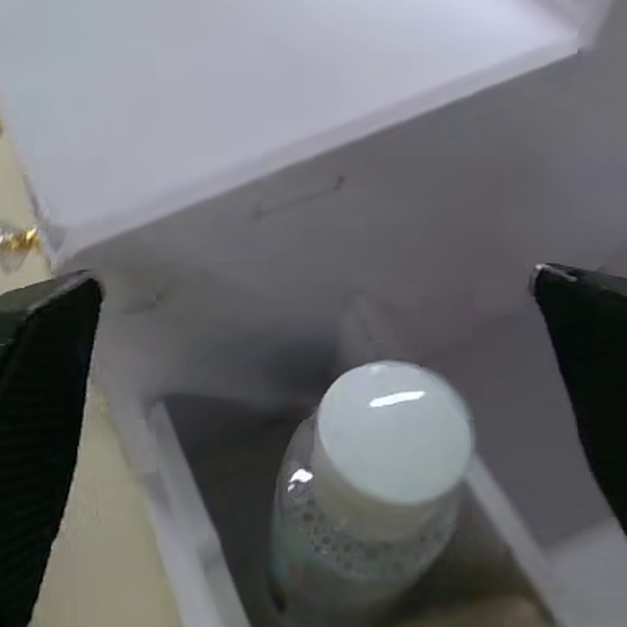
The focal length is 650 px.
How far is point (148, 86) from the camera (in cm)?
12.7
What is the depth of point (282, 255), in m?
0.124
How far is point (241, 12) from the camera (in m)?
0.143
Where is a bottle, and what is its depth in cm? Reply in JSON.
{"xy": [366, 507], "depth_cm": 9.2}
